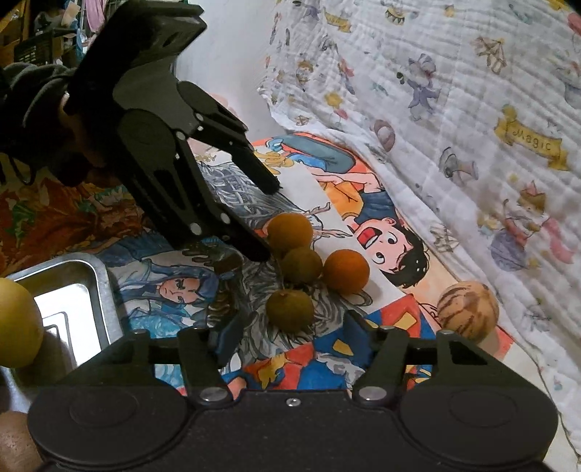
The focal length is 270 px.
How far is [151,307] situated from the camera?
0.161 metres

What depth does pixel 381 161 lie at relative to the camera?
11.49 inches

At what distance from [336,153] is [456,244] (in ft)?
0.610

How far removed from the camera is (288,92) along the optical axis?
44.4cm

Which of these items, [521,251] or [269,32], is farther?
[269,32]

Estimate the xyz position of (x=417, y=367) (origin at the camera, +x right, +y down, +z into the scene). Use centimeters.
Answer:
(8.2, 7.9, 15.6)

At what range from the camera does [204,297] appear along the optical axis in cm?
17.7

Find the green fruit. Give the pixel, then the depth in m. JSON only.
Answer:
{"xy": [289, 310], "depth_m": 0.159}

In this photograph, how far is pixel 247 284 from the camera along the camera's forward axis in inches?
7.58

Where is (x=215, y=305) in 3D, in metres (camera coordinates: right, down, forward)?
(-0.052, 0.037, 0.174)

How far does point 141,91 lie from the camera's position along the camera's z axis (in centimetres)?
13.0

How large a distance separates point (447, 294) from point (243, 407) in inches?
7.24

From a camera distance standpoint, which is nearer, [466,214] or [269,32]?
[466,214]

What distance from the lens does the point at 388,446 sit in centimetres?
3.8

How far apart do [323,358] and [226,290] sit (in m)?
0.081

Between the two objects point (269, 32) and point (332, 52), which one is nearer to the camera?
point (332, 52)

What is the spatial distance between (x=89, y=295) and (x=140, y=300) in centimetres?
4.3

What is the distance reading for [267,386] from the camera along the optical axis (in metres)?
0.139
